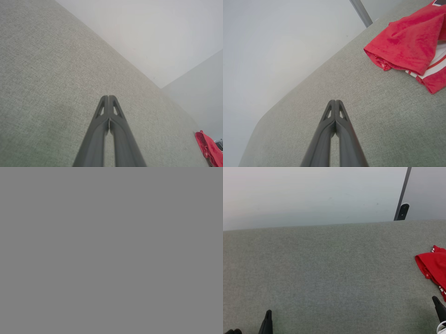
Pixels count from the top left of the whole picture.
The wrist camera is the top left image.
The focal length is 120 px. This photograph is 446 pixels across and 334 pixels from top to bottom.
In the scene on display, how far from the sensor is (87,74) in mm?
234

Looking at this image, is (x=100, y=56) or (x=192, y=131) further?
(x=192, y=131)

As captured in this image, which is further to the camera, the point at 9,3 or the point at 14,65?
the point at 9,3

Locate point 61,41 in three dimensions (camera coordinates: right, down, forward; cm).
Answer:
(-10.2, -8.6, 24.2)

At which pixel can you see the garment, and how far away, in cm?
(213, 152), 40.9 cm

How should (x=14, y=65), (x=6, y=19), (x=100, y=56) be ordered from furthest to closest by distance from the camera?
1. (x=100, y=56)
2. (x=6, y=19)
3. (x=14, y=65)

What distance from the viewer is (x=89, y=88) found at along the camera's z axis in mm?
217

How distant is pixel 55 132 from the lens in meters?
0.147

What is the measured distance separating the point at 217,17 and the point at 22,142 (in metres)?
0.763

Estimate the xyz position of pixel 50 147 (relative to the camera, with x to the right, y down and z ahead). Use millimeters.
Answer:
(-68, 72, 138)

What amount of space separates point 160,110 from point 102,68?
8.21 inches

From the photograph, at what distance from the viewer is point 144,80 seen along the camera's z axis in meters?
0.410

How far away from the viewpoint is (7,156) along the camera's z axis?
0.112 meters

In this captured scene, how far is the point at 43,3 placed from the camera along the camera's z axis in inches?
11.45

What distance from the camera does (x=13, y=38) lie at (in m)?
0.175

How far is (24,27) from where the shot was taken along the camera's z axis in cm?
20.1

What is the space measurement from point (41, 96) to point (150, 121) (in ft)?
0.764

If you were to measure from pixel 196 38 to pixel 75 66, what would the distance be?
0.626m
